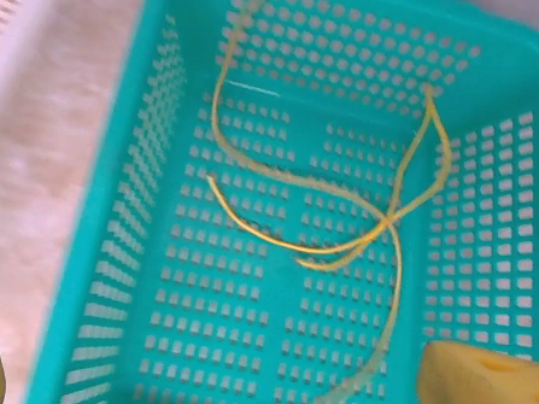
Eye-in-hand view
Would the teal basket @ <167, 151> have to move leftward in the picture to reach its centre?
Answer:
no
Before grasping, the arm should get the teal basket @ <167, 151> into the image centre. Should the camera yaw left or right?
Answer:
left
